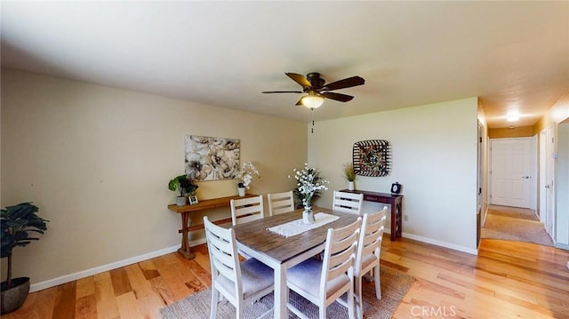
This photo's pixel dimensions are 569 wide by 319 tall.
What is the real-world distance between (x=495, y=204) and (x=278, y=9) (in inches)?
323

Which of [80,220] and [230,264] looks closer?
[230,264]

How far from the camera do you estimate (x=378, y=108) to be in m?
4.04

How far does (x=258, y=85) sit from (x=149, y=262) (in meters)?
2.72

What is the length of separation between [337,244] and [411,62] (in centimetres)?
178

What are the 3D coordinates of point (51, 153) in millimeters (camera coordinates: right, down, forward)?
(-2556, -68, 2516)

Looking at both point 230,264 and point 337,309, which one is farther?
point 337,309

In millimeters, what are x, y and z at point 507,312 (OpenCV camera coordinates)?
(1992, 1368, 2055)

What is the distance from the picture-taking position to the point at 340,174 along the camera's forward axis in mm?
4949

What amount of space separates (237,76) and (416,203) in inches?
138

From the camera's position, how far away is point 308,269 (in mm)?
1969

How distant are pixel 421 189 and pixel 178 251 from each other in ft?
13.1

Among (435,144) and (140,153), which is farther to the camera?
(435,144)

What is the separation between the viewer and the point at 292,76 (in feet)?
6.36

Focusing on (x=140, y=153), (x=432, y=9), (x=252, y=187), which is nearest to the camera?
(x=432, y=9)

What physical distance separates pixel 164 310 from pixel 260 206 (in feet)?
4.36

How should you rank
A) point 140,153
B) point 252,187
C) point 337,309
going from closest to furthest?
point 337,309, point 140,153, point 252,187

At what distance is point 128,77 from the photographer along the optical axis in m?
2.54

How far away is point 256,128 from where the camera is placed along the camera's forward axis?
4.49 metres

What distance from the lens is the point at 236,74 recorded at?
96.0 inches

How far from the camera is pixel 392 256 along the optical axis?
10.6ft

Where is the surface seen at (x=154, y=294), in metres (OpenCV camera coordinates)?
(-1.33, 1.38, 2.35)

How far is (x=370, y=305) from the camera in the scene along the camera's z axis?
2.15 m
